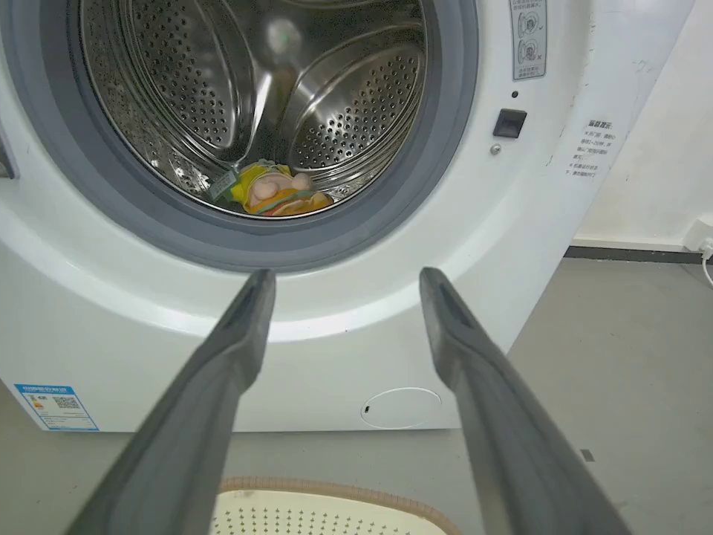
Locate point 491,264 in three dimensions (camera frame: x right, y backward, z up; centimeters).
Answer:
(13.2, -35.8, 0.3)

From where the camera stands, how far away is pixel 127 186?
1.066 feet

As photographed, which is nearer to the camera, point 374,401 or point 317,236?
point 317,236

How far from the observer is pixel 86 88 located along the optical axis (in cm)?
31.4

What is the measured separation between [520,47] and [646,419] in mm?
722

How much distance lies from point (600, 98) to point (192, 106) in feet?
1.505

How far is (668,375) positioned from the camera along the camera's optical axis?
744mm

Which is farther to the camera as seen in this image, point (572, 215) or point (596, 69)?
point (572, 215)

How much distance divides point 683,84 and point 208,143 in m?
1.013

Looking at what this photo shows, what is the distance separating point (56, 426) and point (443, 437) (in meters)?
0.559

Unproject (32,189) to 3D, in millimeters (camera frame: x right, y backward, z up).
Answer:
(-274, -294, 66)

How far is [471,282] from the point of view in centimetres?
37.1

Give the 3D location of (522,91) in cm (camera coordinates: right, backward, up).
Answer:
(12.9, -27.8, 13.7)

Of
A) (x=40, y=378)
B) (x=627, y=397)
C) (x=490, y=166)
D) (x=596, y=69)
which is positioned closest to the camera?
(x=596, y=69)

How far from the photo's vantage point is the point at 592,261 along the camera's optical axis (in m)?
1.050

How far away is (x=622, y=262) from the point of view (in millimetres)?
1063

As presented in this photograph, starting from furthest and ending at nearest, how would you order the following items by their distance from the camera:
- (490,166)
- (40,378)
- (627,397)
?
(627,397) → (40,378) → (490,166)

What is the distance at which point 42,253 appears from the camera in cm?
32.2

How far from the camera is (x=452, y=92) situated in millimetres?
271

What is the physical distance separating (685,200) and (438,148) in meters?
1.084

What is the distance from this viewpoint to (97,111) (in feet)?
1.074

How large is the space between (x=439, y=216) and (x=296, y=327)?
19.6 cm

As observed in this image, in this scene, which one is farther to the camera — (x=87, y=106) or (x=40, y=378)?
(x=40, y=378)
